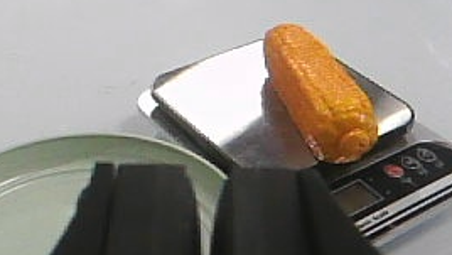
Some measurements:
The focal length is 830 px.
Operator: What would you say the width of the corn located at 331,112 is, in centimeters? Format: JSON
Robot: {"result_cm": 4.5}
